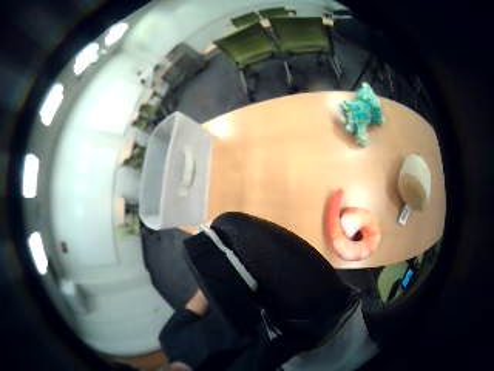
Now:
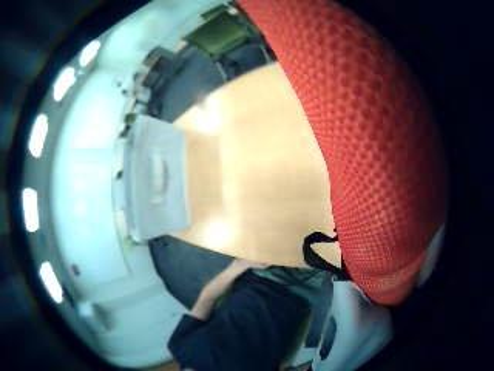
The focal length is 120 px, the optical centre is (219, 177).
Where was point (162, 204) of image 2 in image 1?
[187, 198]
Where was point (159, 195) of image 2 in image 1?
[185, 189]
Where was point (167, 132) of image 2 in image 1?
[199, 132]
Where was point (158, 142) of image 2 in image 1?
[191, 140]
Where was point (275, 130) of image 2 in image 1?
[297, 150]
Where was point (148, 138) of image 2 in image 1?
[184, 135]
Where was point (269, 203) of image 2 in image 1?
[284, 208]
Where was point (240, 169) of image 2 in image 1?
[263, 177]
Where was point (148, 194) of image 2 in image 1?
[177, 186]
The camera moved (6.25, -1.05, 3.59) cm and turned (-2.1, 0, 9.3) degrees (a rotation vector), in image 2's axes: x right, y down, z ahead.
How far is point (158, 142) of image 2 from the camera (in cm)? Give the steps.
In image 1: (191, 140)
Lens distortion: too large to triangulate
Estimated depth ~ 28.1 cm
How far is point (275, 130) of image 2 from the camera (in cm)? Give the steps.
In image 1: (297, 150)
Lens distortion: too large to triangulate
Estimated depth ~ 20.4 cm
